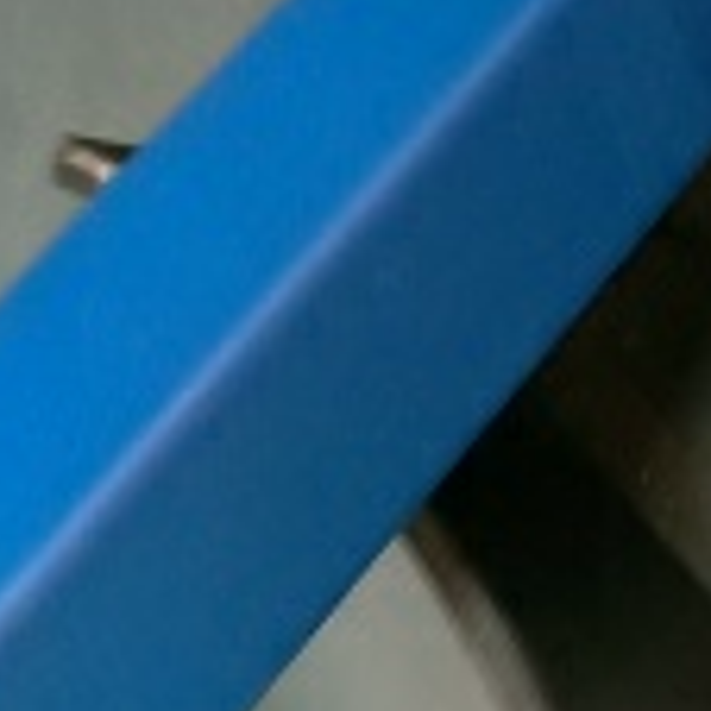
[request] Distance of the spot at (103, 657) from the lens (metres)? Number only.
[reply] 0.106
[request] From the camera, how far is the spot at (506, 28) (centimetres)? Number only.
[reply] 10.7
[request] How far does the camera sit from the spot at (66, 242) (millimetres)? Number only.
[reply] 116
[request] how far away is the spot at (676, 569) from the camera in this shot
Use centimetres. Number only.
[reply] 16.3
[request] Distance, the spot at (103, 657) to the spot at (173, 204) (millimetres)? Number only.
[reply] 37
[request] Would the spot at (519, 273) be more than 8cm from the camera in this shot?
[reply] Yes.
